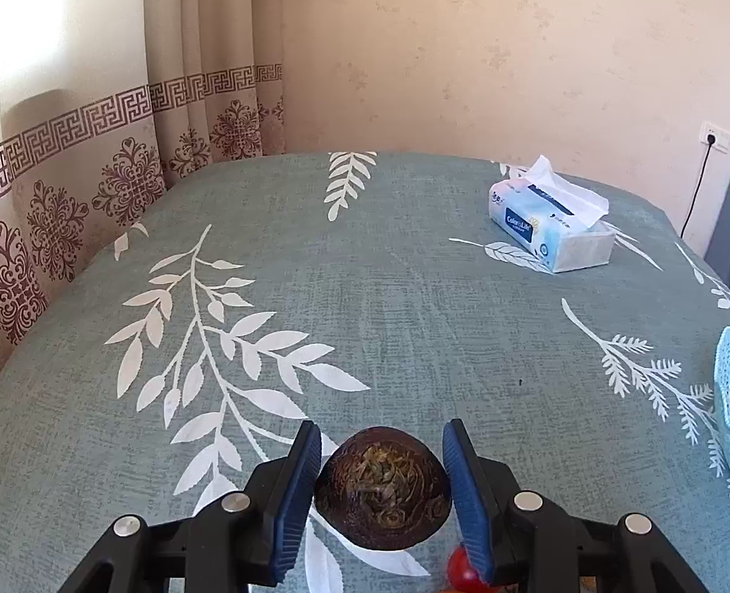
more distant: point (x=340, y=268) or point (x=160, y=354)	Point (x=340, y=268)
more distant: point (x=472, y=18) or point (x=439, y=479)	Point (x=472, y=18)
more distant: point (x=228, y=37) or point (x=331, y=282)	Point (x=228, y=37)
